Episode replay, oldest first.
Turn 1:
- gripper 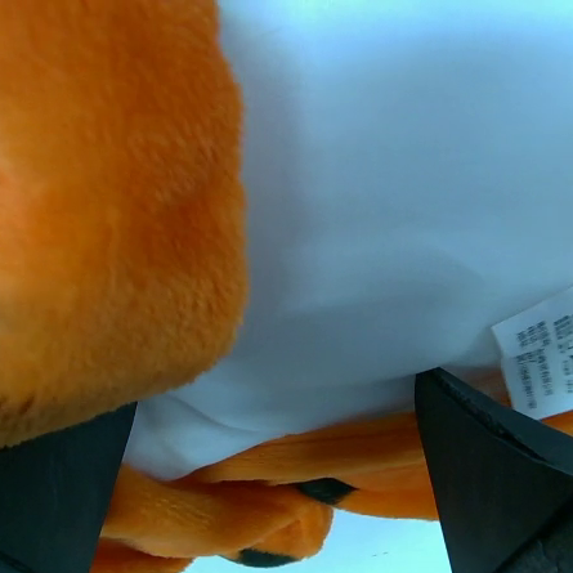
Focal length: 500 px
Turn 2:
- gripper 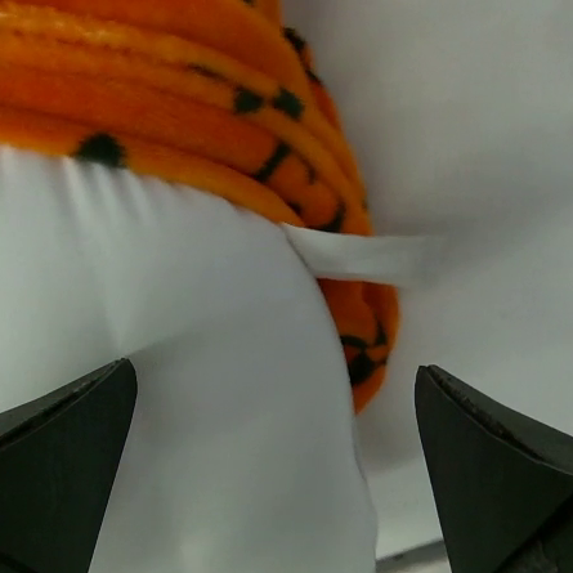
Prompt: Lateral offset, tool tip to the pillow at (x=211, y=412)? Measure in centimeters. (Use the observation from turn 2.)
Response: 2.0 cm to the left.

